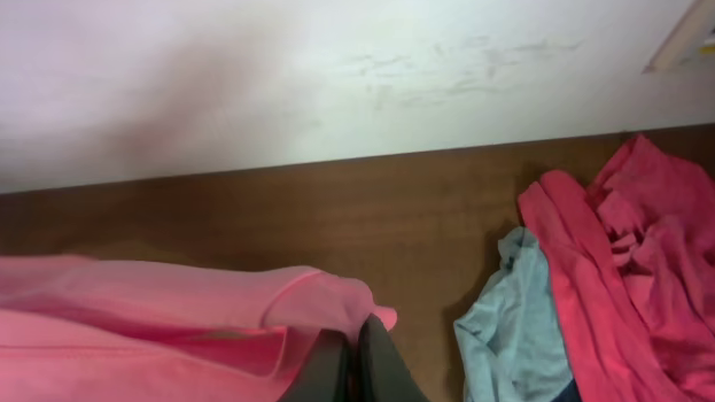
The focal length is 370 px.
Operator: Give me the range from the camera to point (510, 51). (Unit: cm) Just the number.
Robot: 42.6
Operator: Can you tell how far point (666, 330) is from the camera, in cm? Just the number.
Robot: 42.3
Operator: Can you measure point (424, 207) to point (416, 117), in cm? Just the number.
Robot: 13.2
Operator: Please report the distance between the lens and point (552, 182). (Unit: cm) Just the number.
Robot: 50.6
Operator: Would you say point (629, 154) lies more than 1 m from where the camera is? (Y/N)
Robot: N.
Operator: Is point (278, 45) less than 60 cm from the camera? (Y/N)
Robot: Y.
